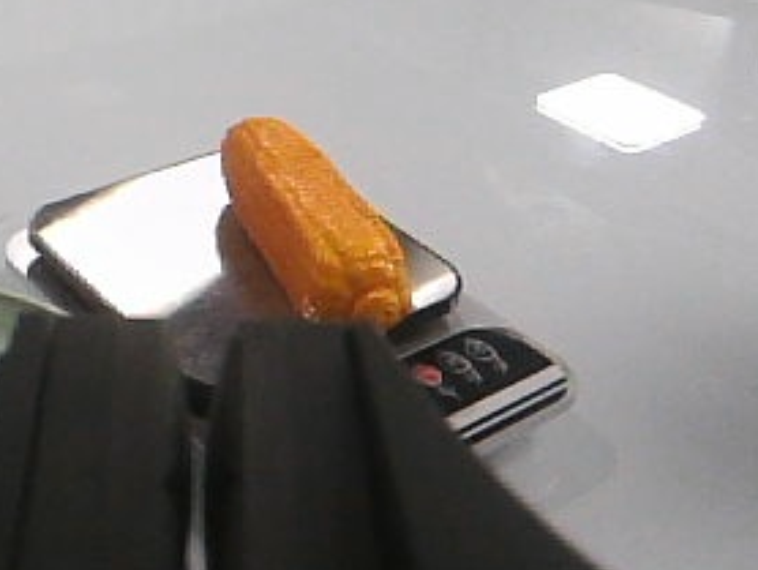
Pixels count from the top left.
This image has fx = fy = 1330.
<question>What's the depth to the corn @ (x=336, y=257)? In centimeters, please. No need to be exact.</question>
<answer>48 cm</answer>
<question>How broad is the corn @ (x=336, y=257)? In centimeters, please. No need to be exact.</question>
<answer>5 cm</answer>
